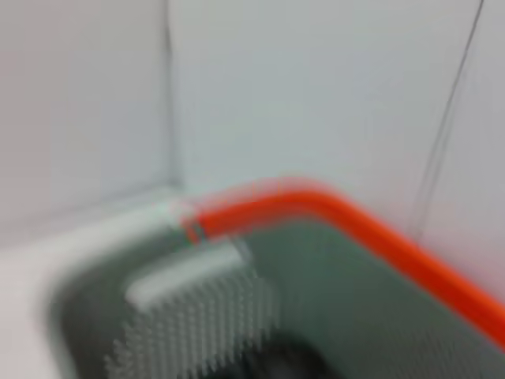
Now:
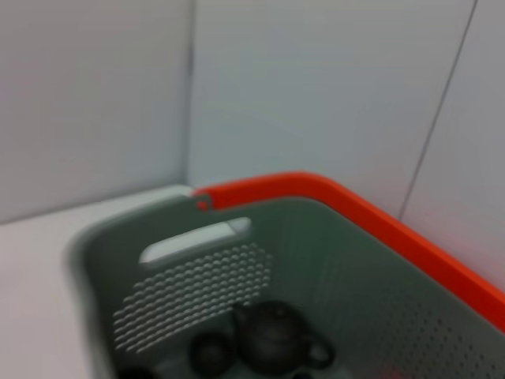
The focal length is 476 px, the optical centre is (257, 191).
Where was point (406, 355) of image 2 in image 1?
out of view
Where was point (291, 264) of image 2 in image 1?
[294, 291]
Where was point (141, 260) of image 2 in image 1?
[127, 303]
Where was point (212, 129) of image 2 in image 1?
[205, 147]
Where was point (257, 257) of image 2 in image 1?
[257, 286]
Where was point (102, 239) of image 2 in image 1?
[78, 286]
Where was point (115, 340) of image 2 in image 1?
out of view
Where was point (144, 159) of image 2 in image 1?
[136, 183]
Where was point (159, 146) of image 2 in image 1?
[152, 168]
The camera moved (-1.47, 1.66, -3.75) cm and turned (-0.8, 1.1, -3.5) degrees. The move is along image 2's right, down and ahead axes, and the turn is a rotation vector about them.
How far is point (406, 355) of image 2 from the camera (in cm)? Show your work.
In image 1: out of view, so can't triangulate
Estimated depth: about 44.1 cm
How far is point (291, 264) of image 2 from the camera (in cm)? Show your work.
In image 1: (294, 291)
Lens distortion: small
Corrected for the turn = (294, 291) rotated by (0.8, -1.1, 3.5) degrees = (279, 286)
Parallax in y = 286 - 264 = 22 px
Pixels from centre = 286 - 191 = 95 px
Depth = (focal length * move down - pixels from centre * move ahead) / parallax = (476 * 1.66 - 95 * (-3.75)) / 22 = (790.16 - (-356.25)) / 22 = 1146.41 / 22 = 52.1 cm
